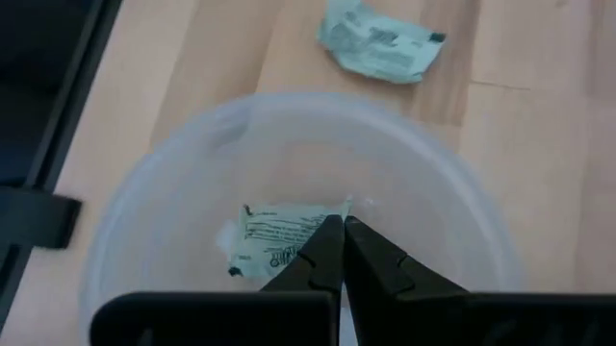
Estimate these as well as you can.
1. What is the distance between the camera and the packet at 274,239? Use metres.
0.121
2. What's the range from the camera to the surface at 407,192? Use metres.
0.129
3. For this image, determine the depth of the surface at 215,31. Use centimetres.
15.9
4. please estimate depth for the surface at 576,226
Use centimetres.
11.7
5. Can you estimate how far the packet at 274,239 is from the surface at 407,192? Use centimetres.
5.8
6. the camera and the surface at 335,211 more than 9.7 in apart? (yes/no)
no
